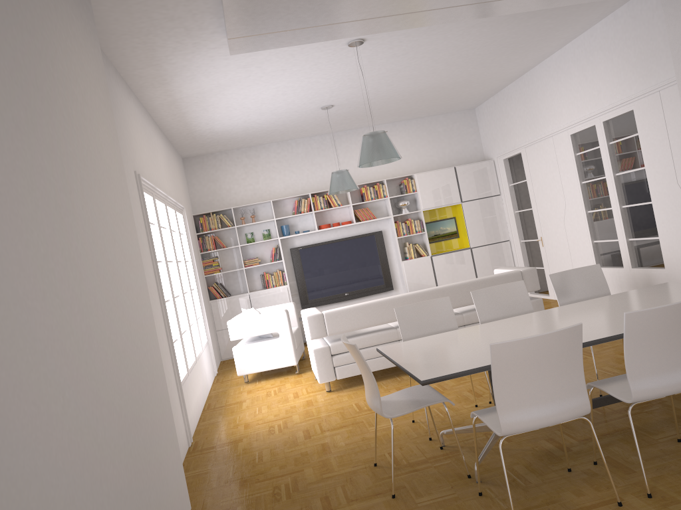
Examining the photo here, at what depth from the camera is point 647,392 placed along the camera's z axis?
116 inches

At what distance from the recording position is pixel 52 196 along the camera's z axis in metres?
2.34

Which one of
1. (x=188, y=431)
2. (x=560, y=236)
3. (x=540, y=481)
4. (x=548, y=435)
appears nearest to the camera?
(x=540, y=481)

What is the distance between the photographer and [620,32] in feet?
21.7

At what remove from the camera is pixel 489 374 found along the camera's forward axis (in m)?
3.81

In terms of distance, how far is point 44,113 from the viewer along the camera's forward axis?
2455 mm

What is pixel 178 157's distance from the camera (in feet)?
31.2

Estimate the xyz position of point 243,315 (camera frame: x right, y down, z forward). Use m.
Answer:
(-1.29, 0.97, 7.84)

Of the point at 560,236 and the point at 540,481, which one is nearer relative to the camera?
the point at 540,481

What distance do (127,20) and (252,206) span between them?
19.2ft

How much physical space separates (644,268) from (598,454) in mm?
4209

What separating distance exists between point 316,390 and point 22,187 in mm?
4855

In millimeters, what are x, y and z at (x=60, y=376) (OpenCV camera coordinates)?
(-972, 464, 2046)

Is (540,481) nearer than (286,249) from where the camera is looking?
Yes

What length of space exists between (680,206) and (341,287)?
5545 millimetres

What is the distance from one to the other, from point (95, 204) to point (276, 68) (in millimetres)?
3763

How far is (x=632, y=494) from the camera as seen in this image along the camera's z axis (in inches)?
117

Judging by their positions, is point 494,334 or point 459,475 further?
point 494,334

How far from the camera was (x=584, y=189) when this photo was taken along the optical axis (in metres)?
7.99

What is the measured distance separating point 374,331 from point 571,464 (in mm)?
3140

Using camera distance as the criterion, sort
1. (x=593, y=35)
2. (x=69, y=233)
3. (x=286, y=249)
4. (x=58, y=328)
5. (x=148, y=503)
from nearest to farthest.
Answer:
(x=58, y=328), (x=69, y=233), (x=148, y=503), (x=593, y=35), (x=286, y=249)

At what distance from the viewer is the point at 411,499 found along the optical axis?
3.39 meters

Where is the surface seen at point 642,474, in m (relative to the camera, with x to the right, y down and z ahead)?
(1.61, 1.24, 3.15)
